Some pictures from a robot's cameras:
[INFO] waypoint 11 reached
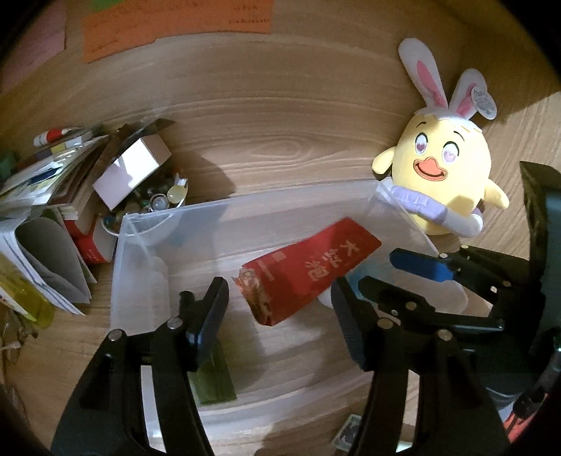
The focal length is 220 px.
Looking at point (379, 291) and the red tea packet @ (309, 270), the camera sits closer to point (379, 291).
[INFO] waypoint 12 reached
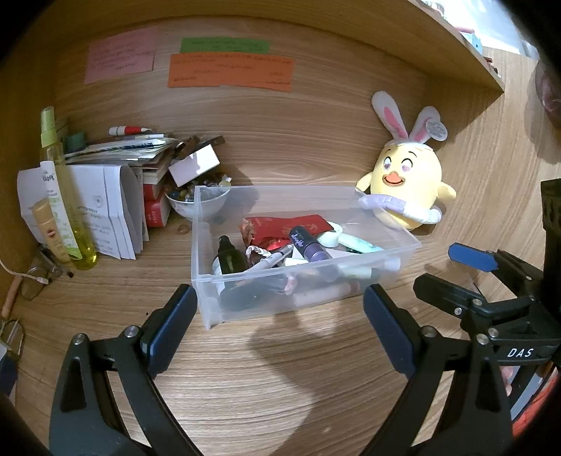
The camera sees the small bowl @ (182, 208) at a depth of 28.9 cm.
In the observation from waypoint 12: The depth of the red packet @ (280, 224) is 30.4 cm.
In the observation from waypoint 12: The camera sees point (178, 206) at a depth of 28.9 cm.
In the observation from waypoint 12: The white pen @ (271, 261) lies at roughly 22.5 cm from the camera.
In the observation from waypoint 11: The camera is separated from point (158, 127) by 19.0 cm.
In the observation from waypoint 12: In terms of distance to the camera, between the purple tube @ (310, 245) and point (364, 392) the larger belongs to the purple tube @ (310, 245).
